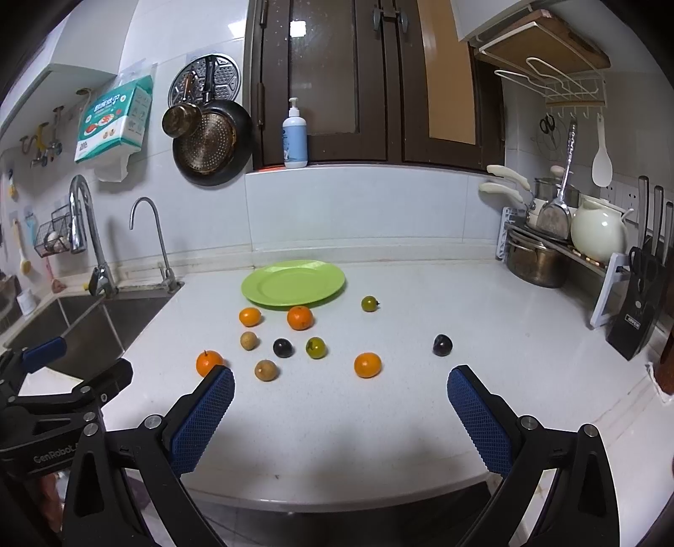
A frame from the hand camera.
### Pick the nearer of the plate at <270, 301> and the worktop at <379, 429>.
worktop

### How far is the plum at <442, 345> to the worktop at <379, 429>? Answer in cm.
15.1

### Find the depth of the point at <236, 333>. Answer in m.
0.401

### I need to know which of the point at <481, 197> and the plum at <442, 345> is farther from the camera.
point at <481, 197>

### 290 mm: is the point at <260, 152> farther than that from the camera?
Yes

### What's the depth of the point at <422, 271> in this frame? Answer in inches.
24.2

